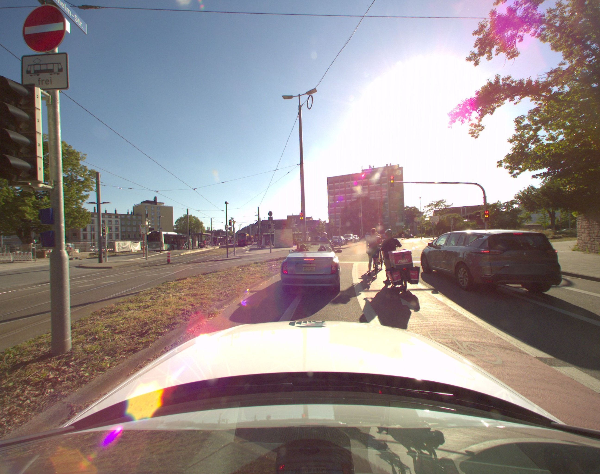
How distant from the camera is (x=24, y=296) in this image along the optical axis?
7088mm

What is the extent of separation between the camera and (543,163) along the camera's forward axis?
13.2 metres

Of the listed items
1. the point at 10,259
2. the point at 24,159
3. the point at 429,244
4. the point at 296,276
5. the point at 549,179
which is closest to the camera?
the point at 24,159

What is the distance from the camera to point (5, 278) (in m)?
12.1

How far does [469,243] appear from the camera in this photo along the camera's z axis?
240 inches

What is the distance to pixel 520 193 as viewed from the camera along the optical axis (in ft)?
147

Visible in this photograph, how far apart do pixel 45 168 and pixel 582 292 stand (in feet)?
35.2

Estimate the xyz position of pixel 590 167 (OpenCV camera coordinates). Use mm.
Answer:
(15033, -3507, 11780)

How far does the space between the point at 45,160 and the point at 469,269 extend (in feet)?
27.0

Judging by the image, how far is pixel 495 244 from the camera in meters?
5.45

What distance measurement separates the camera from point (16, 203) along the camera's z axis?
3303 cm

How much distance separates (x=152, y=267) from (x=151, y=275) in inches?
177

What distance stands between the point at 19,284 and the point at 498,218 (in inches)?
4017

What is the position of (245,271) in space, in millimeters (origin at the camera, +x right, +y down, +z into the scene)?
(-2406, 1441, 9214)

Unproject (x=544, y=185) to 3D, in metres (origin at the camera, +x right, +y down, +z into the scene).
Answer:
(15.37, -3.17, 14.34)

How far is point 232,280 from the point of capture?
24.4 feet

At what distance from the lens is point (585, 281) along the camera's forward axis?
6.97 metres

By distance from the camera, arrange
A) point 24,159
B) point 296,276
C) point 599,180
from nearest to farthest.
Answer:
point 24,159 → point 296,276 → point 599,180

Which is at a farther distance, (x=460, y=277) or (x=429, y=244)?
(x=429, y=244)

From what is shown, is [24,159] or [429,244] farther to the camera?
[429,244]

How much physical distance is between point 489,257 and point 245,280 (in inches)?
268

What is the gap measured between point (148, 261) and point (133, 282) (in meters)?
12.4
